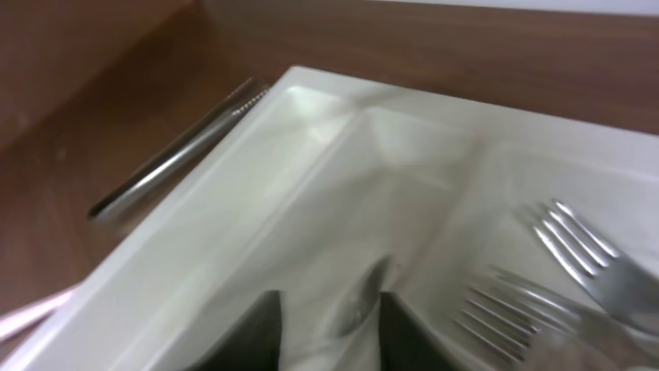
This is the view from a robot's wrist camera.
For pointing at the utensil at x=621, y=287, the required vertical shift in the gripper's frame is down.
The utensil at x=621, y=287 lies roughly 14.4 centimeters from the fingertips.
